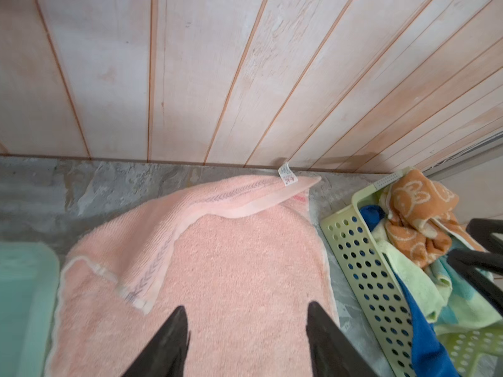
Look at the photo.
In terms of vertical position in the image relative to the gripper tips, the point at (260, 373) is further down.
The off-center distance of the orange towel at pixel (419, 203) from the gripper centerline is 27.6 cm to the right.
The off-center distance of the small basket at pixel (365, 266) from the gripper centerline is 17.0 cm to the right.
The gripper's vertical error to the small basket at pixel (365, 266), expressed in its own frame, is 13.3 cm down.
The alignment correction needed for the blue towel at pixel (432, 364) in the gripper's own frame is 20.5 cm to the right and 17.3 cm down.
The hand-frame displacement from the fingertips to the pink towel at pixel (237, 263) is 1.0 cm to the left, 11.1 cm down and 14.6 cm forward.
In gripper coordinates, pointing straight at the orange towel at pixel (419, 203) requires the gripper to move down.
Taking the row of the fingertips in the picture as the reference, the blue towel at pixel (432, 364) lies below it.
